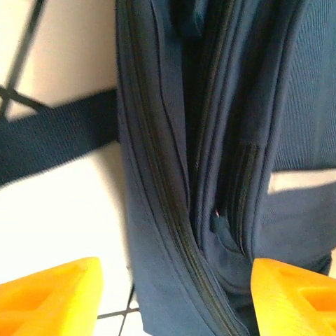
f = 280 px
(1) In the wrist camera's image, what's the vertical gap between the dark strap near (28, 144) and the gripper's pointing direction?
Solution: up 32 millimeters
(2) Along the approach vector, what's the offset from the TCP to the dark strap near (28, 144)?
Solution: 36 millimeters
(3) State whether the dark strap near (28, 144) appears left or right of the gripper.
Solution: left
